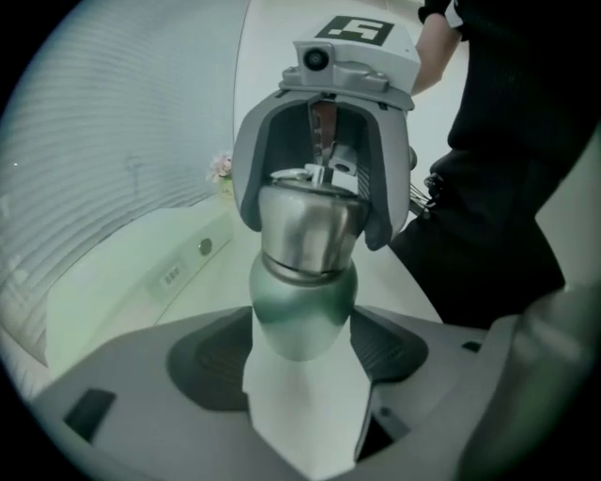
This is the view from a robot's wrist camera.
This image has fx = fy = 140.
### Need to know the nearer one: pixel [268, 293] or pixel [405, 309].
Pixel [268, 293]

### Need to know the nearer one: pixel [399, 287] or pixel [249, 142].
Pixel [249, 142]

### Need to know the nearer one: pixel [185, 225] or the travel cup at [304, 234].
The travel cup at [304, 234]

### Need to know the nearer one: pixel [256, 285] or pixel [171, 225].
Pixel [256, 285]

